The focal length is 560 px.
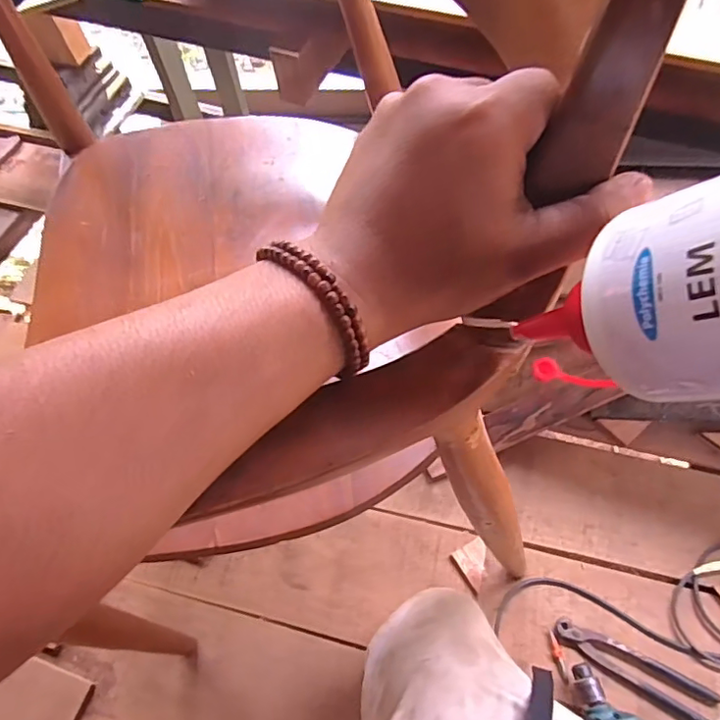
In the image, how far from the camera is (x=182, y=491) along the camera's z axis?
0.605 feet

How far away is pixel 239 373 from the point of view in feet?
0.612

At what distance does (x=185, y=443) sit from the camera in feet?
0.581

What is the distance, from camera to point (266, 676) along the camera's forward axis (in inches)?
29.67

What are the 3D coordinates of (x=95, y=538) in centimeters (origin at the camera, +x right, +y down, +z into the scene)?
(-7.9, 5.4, 16.4)

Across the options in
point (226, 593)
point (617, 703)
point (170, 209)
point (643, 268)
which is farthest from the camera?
point (226, 593)

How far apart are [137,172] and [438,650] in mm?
608

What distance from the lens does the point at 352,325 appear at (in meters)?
0.204

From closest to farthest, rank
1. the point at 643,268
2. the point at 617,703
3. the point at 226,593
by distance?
the point at 643,268
the point at 617,703
the point at 226,593

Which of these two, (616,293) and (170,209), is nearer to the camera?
(616,293)

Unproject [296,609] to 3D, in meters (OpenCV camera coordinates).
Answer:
(-0.093, 0.371, 0.797)

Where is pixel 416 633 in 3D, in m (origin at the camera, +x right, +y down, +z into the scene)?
(0.065, 0.316, 0.615)

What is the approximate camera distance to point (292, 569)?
2.706 feet

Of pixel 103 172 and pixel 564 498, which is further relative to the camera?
pixel 564 498

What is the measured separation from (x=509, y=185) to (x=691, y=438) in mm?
834

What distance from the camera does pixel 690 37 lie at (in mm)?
641

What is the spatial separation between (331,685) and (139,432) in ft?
2.341

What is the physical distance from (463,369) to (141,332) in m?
0.137

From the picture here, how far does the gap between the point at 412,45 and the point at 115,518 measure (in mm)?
853

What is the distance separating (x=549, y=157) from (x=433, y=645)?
1.764 ft

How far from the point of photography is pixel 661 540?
0.795 m

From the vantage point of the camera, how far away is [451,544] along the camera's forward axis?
822 mm

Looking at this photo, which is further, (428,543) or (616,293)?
(428,543)
